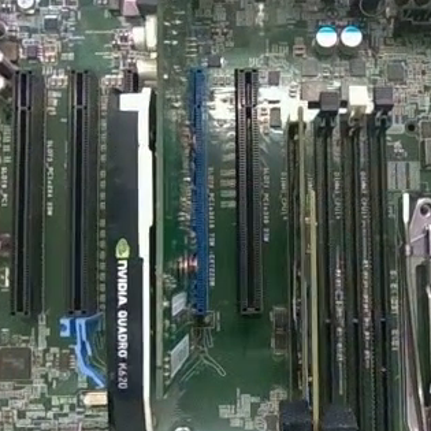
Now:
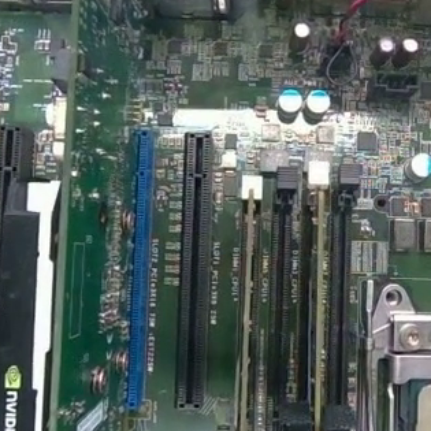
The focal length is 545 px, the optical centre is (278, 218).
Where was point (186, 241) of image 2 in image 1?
[241, 164]
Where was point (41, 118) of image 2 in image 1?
[103, 64]
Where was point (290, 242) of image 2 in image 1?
[332, 164]
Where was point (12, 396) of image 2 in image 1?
[123, 264]
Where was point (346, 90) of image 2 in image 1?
[375, 29]
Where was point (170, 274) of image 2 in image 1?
[226, 198]
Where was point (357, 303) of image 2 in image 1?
[395, 217]
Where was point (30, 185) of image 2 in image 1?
[122, 96]
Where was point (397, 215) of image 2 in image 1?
[426, 137]
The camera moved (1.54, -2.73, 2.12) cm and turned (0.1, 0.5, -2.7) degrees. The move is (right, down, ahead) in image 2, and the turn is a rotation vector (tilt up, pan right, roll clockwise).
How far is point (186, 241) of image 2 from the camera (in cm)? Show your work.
In image 1: (241, 164)
Lens distortion: small
Corrected for the turn = (241, 164) rotated by (-0.1, -0.5, 2.7) degrees = (239, 163)
Parallax in y = 163 - 241 = -78 px
Pixels from centre = 163 - 218 = -55 px
Depth = (focal length * move down - pixels from centre * move ahead) / parallax = (545 * (-2.73) - (-55) * 2.12) / (-78) = (-1487.85 - (-116.6)) / (-78) = -1371.25 / (-78) = 17.6 cm
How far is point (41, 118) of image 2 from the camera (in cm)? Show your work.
In image 1: (103, 64)
Lens distortion: small
Corrected for the turn = (103, 64) rotated by (-0.1, -0.5, 2.7) degrees = (105, 56)
Parallax in x = 105 - 41 = 64 px
Pixels from centre = 105 - 278 = -173 px
Depth = (focal length * move right - pixels from centre * move ahead) / parallax = (545 * 1.54 - (-173) * 2.12) / 64 = (839.3 - (-366.76)) / 64 = 1206.06 / 64 = 18.8 cm
